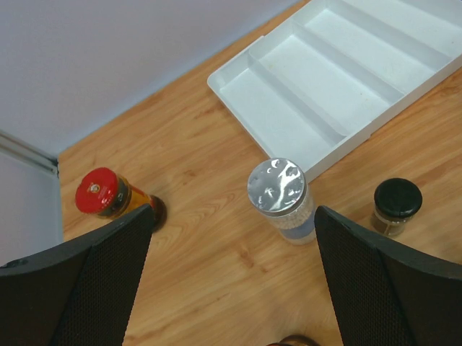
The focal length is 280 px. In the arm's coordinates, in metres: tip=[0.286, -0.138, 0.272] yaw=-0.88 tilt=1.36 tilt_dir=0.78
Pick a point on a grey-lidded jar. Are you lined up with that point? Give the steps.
Grey-lidded jar: at (278, 190)
Where the gripper would land, going straight down: (307, 278)
Offset right in the picture ≈ 0.001 m
Offset up in the picture ≈ 0.060 m
Picture right, in the arm's axes = (cos(yaw), sin(yaw)) = (cos(-0.88), sin(-0.88)) = (0.637, -0.771)
Picture up, in the arm's axes = (-sin(yaw), cos(yaw)) = (0.771, 0.637)
Move = offset right × picture right + offset up × picture up = 0.001 × (0.637, -0.771) + 0.060 × (0.771, 0.637) = (0.047, 0.037) m
New position = tip + move = (0.286, -0.138) + (0.047, 0.037) = (0.333, -0.101) m
Distance to move = √(0.047² + 0.037²) = 0.060 m
Lined up (within 0.02 m)? 0.060 ≥ 0.02, so no
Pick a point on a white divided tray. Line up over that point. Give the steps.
White divided tray: at (318, 83)
Where the gripper would land, going straight down: (307, 278)
Offset right in the picture ≈ 0.055 m
Offset up in the picture ≈ 0.309 m
Picture right, in the arm's axes = (cos(yaw), sin(yaw)) = (cos(-0.88), sin(-0.88)) = (0.637, -0.771)
Picture up, in the arm's axes = (-sin(yaw), cos(yaw)) = (0.771, 0.637)
Move = offset right × picture right + offset up × picture up = 0.055 × (0.637, -0.771) + 0.309 × (0.771, 0.637) = (0.273, 0.154) m
New position = tip + move = (0.286, -0.138) + (0.273, 0.154) = (0.559, 0.016) m
Distance to move = √(0.273² + 0.154²) = 0.313 m
Lined up before moving (within 0.02 m)? 0.313 ≥ 0.02, so no
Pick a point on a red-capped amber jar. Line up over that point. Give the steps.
Red-capped amber jar: at (105, 194)
Where the gripper would land, going straight down: (307, 278)
Offset right in the picture ≈ -0.228 m
Offset up in the picture ≈ 0.095 m
Picture right, in the arm's axes = (cos(yaw), sin(yaw)) = (cos(-0.88), sin(-0.88)) = (0.637, -0.771)
Picture up, in the arm's axes = (-sin(yaw), cos(yaw)) = (0.771, 0.637)
Move = offset right × picture right + offset up × picture up = -0.228 × (0.637, -0.771) + 0.095 × (0.771, 0.637) = (-0.072, 0.236) m
New position = tip + move = (0.286, -0.138) + (-0.072, 0.236) = (0.214, 0.098) m
Distance to move = √((-0.072)² + 0.236²) = 0.247 m
Lined up before moving (within 0.02 m)? 0.247 ≥ 0.02, so no
